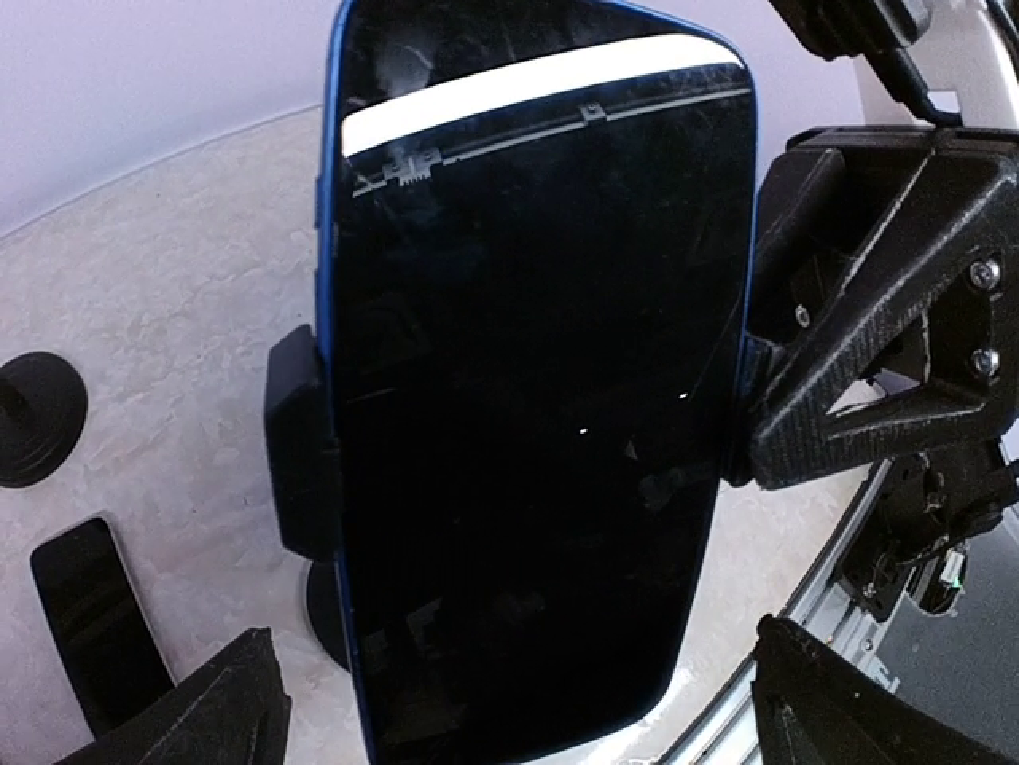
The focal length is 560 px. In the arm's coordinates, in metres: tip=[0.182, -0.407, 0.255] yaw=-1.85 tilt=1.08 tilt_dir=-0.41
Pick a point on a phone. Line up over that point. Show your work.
Phone: at (107, 649)
Going straight down, the gripper lands at: (517, 661)
Offset right in the image: about -0.199 m
Offset up in the image: about 0.005 m
Image right, in the arm's axes = (cos(yaw), sin(yaw)) = (cos(-1.85), sin(-1.85)) = (-0.276, -0.961)
Image up, in the arm's axes = (-sin(yaw), cos(yaw)) = (0.961, -0.276)
Move = offset right * image right + offset up * image up = -0.199 * (-0.276, -0.961) + 0.005 * (0.961, -0.276) = (0.060, 0.190) m
Goal = tip + move = (0.182, -0.407) + (0.060, 0.190) = (0.242, -0.217) m
Length of the move = sqrt(0.060^2 + 0.190^2) = 0.199 m
Lined up already (within 0.02 m)? 0.199 >= 0.02, so no
